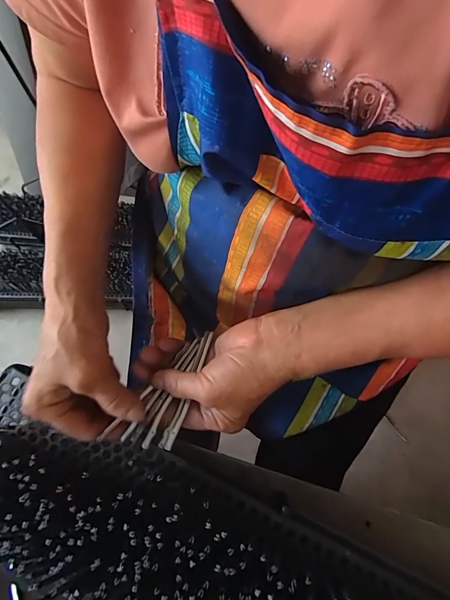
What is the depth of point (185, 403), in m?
0.310
